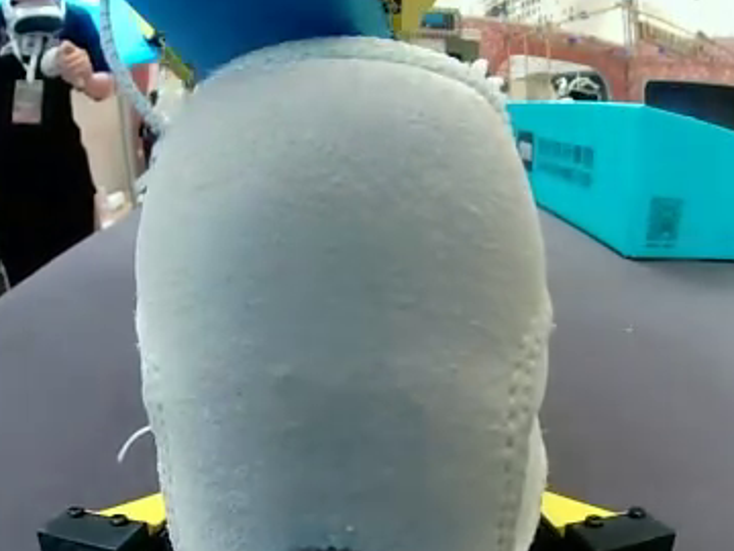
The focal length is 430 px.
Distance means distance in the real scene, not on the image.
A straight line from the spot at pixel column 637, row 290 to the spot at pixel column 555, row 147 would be 9.8 inches long.
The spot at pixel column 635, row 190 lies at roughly 12.9 inches from the camera.
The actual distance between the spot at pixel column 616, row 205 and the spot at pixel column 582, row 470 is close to 12.1 inches.
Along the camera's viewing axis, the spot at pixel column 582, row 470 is 5.1 inches out.
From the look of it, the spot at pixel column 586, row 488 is 4.8 inches from the camera.
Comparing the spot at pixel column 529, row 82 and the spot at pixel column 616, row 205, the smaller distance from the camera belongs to the spot at pixel column 616, row 205.
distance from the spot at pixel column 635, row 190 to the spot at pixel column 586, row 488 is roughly 12.0 inches
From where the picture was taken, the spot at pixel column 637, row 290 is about 11.0 inches away.
